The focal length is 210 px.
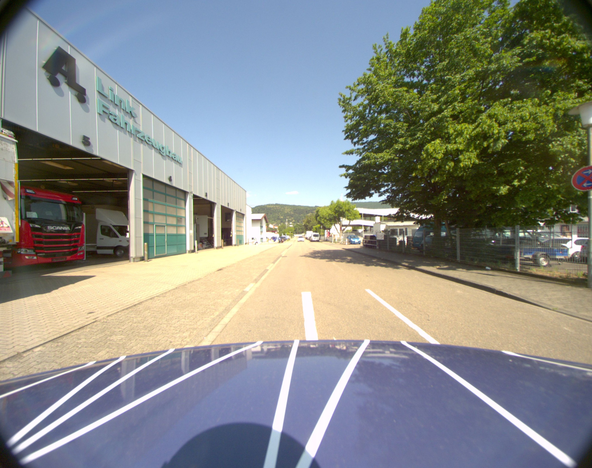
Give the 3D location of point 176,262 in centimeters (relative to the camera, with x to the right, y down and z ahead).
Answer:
(-714, 153, 1233)

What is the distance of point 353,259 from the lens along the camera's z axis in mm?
12240

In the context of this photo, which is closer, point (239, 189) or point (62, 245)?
point (62, 245)

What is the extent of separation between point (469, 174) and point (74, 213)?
1847cm

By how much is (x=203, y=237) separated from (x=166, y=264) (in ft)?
41.9

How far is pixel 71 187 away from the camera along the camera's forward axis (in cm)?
2663

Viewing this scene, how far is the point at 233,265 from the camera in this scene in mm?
11365

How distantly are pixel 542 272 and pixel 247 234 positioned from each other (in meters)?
31.2

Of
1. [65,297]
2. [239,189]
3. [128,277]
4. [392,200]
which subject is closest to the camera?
[65,297]

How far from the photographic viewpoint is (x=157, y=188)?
41.8ft

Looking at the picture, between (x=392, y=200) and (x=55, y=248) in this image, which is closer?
(x=55, y=248)

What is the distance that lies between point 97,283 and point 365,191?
1272 centimetres

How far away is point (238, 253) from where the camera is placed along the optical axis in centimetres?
1906

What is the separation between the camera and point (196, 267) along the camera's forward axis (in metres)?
10.5

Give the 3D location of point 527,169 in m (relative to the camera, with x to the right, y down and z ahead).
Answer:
(7.47, -2.17, 6.74)

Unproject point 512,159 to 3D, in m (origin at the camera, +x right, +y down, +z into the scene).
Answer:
(7.26, -2.58, 7.01)

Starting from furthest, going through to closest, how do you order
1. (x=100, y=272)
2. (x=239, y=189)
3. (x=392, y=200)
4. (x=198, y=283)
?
(x=239, y=189), (x=392, y=200), (x=100, y=272), (x=198, y=283)

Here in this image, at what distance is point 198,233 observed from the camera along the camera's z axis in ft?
74.0

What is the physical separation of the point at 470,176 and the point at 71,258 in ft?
56.0

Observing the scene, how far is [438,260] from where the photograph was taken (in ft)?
32.3

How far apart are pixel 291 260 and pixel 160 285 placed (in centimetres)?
857

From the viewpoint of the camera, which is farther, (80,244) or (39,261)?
(80,244)

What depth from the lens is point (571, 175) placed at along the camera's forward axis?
5278 millimetres
